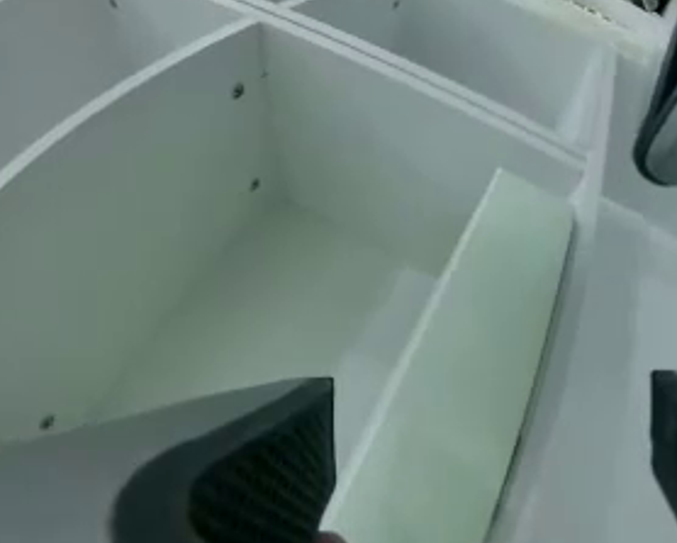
The depth of pixel 575,422 is thirty-seven centimetres.
Relative to the camera, pixel 342,84 sits at a depth of twenty-nine centimetres.
The segment joining pixel 178,32 and pixel 612,385 has a length of sixty-seven centimetres.
Pixel 595,456 lies at roughly thirty-five centimetres from the camera.
Pixel 575,422 and pixel 295,364 are thirty-two centimetres apart.
